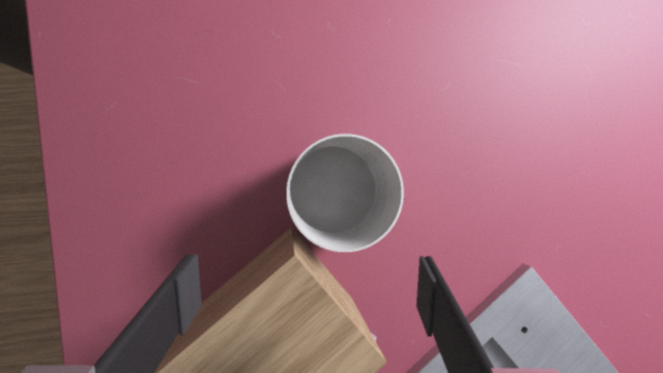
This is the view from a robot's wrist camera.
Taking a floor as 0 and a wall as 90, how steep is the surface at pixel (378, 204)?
88°
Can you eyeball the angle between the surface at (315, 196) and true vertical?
90°
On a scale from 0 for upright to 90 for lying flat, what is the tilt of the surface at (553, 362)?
90°
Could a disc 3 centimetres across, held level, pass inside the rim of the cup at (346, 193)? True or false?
true
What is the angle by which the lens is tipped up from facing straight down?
7°
